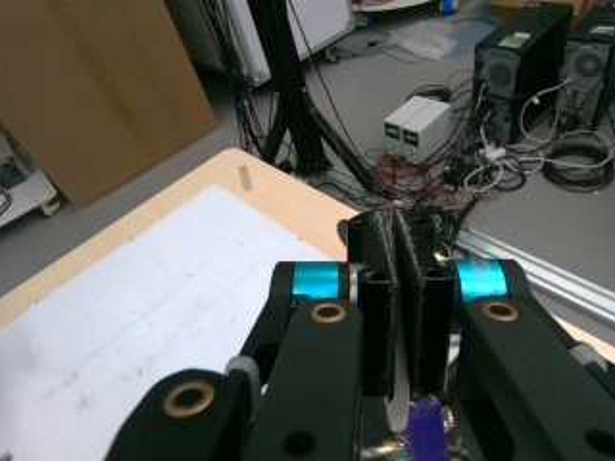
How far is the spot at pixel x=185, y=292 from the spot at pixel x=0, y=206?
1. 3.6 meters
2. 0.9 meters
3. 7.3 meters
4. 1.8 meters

4. 1.8 meters

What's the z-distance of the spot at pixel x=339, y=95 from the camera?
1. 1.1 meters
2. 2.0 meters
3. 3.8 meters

2. 2.0 meters

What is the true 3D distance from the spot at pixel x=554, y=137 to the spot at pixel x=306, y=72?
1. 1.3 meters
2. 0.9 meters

1. 1.3 meters

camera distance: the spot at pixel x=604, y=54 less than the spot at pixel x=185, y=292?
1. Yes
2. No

2. No

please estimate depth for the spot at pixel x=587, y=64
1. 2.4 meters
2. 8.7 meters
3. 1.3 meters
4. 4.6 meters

3. 1.3 meters

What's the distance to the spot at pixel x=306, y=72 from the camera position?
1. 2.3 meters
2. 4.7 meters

1. 2.3 meters

